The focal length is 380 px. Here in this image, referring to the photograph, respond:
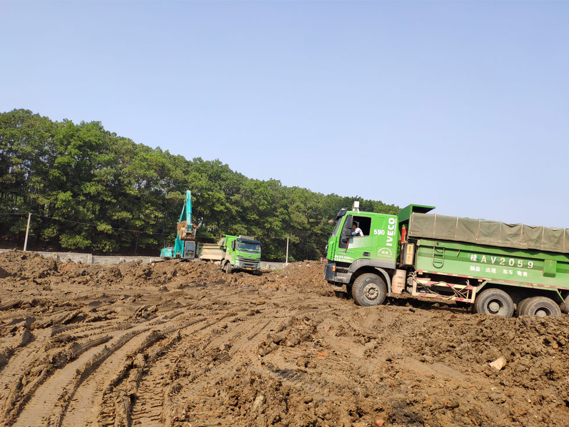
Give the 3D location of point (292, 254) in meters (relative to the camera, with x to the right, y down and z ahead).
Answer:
(1.33, 6.81, 64.49)

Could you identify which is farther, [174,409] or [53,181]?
[53,181]

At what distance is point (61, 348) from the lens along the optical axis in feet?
21.6

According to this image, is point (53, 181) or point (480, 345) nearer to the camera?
point (480, 345)

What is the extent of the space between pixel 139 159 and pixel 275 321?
42.3 meters

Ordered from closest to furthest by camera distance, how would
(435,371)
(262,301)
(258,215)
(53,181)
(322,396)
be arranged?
1. (322,396)
2. (435,371)
3. (262,301)
4. (53,181)
5. (258,215)

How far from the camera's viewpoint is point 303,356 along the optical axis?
6.72m

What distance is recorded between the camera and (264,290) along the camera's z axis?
61.5ft

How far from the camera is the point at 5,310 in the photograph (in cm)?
987

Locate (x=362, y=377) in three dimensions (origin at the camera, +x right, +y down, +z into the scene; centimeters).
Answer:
(120, 251, 588)

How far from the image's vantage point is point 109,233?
1636 inches

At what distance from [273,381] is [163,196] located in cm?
4694

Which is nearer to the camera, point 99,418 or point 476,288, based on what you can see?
point 99,418

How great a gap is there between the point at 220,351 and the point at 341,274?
6682 millimetres

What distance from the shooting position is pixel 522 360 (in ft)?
21.4

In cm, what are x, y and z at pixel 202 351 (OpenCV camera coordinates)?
(-151, 253, 705)

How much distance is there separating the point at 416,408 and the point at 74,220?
136 feet

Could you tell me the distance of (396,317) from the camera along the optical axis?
10813 millimetres

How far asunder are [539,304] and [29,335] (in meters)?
13.1

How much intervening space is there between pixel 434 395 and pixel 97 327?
7000 millimetres

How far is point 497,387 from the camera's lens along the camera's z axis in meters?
5.80

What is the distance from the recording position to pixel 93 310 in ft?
34.4

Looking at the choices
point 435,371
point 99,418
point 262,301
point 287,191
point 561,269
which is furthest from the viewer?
point 287,191
